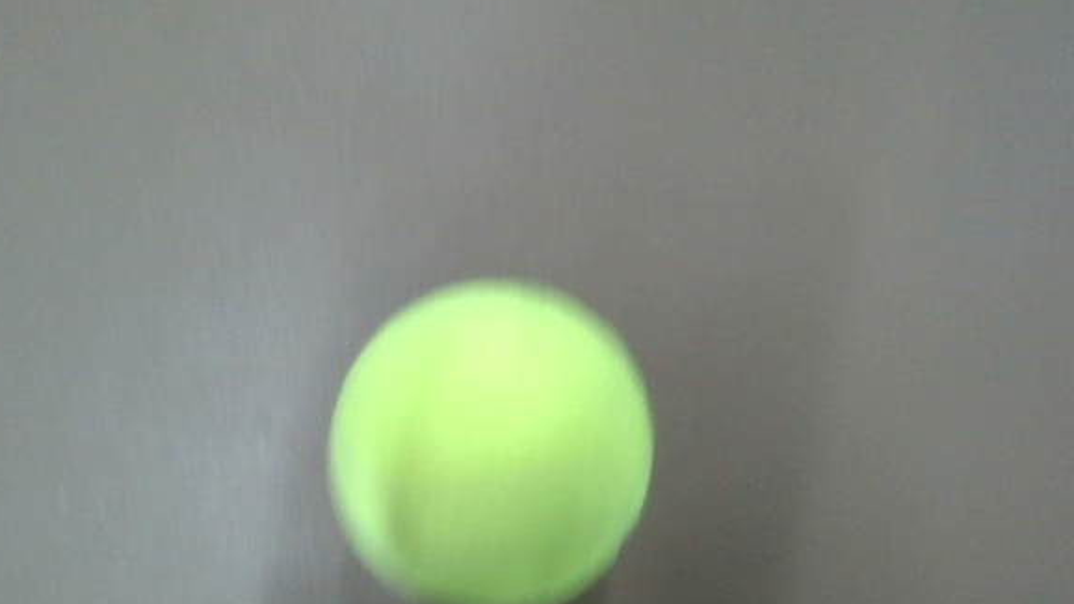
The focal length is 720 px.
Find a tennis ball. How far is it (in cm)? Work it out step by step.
Position in the image: (489, 448)
Edge pixels: (329, 451), (651, 451)
Apparent size = 651 - 329 = 322 px
Physical size ≈ 7.2 cm
Depth = focal length × physical size / apparent size = 720 × 7.2 / 322 = 16.1 cm
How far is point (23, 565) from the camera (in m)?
0.161
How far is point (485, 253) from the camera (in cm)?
17.5
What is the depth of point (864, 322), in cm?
18.1
